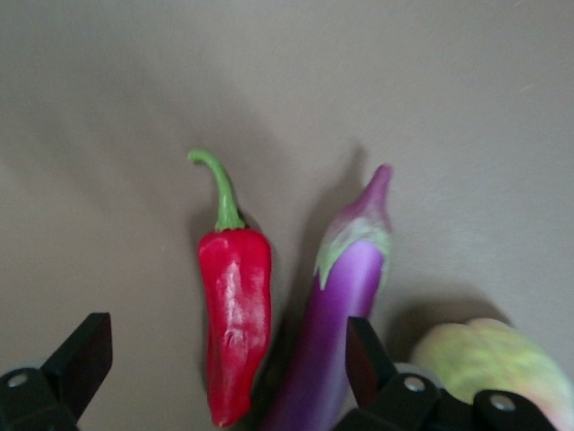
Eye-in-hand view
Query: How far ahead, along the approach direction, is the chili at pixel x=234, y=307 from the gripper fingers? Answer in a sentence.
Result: In the pointing direction, the distance still to close between the jaws and the chili at pixel x=234, y=307 is 0.050 meters.
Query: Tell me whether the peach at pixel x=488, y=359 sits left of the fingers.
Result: nope
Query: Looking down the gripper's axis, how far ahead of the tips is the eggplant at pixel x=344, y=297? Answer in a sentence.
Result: To be level with the eggplant at pixel x=344, y=297, the gripper must still advance 0.043 meters.
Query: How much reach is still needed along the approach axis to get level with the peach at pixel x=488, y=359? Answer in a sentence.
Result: The peach at pixel x=488, y=359 lies ahead of the gripper tips, along the gripper axis, by 0.045 meters.
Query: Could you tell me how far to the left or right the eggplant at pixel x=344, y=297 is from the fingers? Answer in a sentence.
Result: With respect to the gripper tips, the lateral displacement of the eggplant at pixel x=344, y=297 is 0.057 meters to the right.
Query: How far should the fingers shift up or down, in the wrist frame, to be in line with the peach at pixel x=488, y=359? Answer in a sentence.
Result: In the gripper's frame, the peach at pixel x=488, y=359 sits relative to its pointing line, up or down, at 0.033 meters down.
